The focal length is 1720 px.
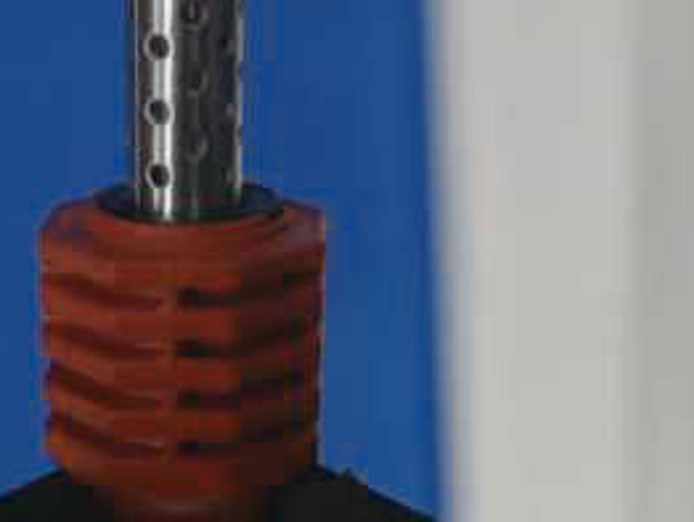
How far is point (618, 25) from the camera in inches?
13.12

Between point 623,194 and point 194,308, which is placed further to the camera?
point 623,194

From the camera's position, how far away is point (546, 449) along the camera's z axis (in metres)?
0.356

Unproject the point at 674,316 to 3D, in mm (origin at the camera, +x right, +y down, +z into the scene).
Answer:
(66, 11, 354)

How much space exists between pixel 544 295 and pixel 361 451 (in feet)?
0.156

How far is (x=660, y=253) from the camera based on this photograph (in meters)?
0.349

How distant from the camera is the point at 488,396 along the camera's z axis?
34.9 cm

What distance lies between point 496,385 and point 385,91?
6.6 cm

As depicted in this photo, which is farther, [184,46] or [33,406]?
[33,406]

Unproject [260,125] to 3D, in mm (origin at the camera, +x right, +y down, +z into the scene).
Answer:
(-16, -25, 319)

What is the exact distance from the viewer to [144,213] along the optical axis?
14.7cm

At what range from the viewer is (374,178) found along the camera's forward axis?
0.329 meters

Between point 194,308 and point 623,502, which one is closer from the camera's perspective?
point 194,308

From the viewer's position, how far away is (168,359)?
0.141 m

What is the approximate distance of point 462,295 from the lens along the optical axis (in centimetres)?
34.1

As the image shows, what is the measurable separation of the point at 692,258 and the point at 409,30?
77 mm

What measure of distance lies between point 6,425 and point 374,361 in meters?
0.073

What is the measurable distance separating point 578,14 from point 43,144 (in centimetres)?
10.2

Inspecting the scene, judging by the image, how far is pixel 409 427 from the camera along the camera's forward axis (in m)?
0.346

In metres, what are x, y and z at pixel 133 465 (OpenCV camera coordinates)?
(-0.018, 0.017, 0.144)
